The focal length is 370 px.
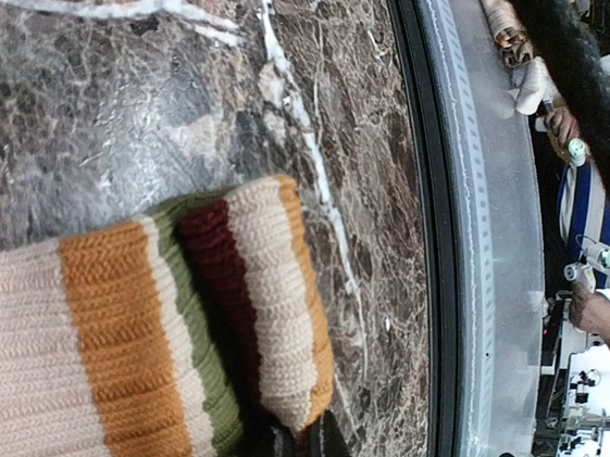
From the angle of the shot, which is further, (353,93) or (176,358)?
(353,93)

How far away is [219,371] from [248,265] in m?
0.03

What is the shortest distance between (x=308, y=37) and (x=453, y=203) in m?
0.14

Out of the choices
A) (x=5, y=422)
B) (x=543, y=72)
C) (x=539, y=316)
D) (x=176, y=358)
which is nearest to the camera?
(x=5, y=422)

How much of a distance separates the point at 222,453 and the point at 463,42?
346 millimetres

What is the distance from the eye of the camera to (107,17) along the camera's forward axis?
7.1 cm

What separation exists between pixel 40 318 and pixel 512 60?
0.58 metres

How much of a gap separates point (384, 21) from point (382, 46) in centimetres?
2.2

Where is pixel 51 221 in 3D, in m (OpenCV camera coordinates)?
(-0.050, -0.001, 0.062)

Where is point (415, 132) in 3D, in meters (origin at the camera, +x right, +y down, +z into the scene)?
(0.058, -0.050, 0.186)

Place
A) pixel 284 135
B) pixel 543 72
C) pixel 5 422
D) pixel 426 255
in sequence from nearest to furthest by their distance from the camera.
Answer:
1. pixel 5 422
2. pixel 284 135
3. pixel 426 255
4. pixel 543 72

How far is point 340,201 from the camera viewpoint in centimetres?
13.2

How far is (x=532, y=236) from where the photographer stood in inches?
18.11

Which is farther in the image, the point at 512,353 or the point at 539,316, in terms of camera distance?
the point at 539,316

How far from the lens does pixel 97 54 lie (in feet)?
0.23

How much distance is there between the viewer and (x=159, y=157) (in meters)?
0.08

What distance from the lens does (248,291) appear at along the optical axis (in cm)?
7.4

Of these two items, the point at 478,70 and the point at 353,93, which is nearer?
the point at 353,93

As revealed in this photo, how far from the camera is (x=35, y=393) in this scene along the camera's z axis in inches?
1.85

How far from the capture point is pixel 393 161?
0.16 m

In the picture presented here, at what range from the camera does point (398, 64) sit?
18.2 cm

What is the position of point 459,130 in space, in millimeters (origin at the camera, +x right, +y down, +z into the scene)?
(103, -65, 229)

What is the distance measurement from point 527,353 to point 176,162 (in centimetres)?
50.8
